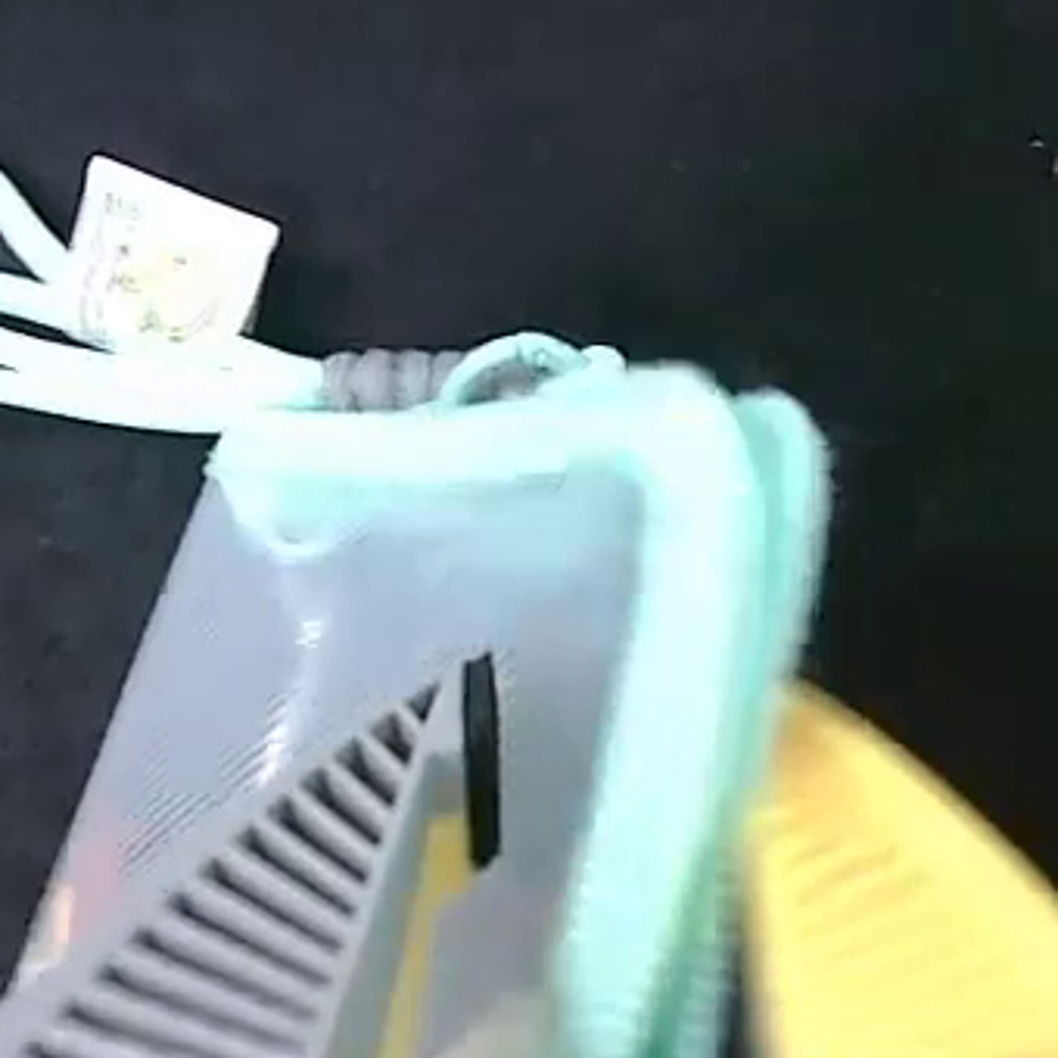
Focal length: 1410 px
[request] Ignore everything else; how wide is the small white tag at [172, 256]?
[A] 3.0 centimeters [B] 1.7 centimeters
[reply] [A]
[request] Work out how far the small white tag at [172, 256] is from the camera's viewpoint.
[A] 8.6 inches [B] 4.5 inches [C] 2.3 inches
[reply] [A]
